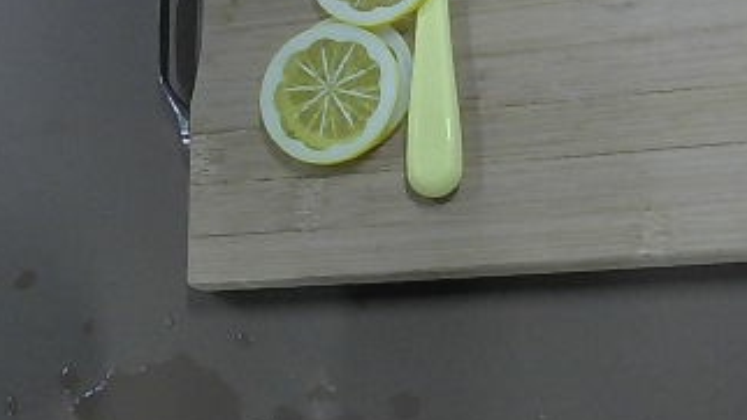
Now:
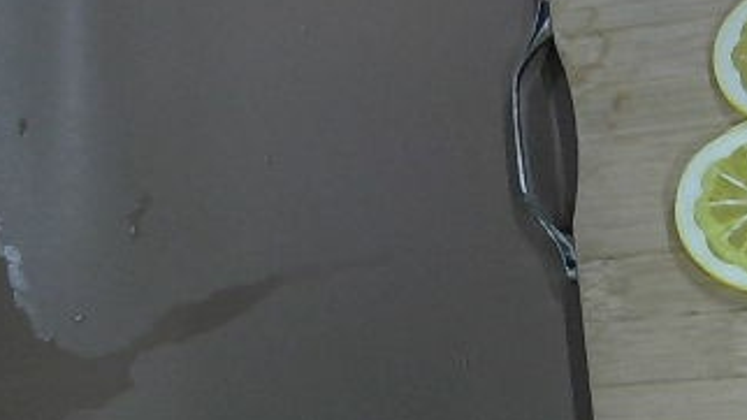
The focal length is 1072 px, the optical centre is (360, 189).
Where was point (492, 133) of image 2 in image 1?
[148, 20]
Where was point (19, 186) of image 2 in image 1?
out of view
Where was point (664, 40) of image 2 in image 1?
out of view
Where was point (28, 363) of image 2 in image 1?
out of view
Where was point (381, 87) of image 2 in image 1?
out of view
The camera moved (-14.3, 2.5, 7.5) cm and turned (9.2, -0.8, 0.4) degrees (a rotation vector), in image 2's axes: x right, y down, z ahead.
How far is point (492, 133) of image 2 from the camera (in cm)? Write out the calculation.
In image 1: (148, 20)
Lens distortion: small
Corrected for the turn = (148, 20) rotated by (-9.2, 0.8, -0.4) degrees = (165, 195)
Parallax in x = 165 − 492 = -327 px
Pixels from centre = 165 − 360 = -195 px
Depth = (focal length × move right − pixels from centre × move ahead) ÷ parallax = (1072 × (-14.3) − (-195) × 7.5) ÷ (-327) = (-15329.6 − (-1462.5)) ÷ (-327) = -13867.1 ÷ (-327) = 42.4 cm
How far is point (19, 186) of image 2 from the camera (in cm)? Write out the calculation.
In image 1: out of view, so can't triangulate
Estimated depth ≈ 47.4 cm
